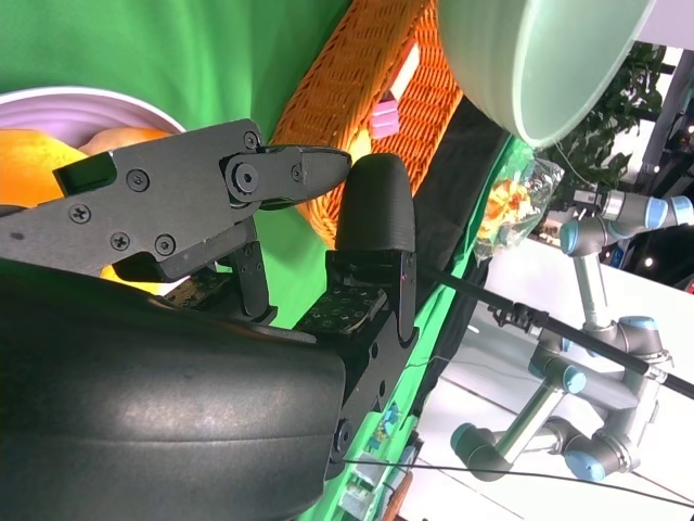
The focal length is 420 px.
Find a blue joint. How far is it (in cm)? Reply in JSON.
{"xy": [656, 206], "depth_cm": 100.0}
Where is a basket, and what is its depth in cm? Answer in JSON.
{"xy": [331, 105], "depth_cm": 32.4}
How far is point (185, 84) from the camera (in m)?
0.26
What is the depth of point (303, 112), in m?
0.34
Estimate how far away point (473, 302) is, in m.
1.27
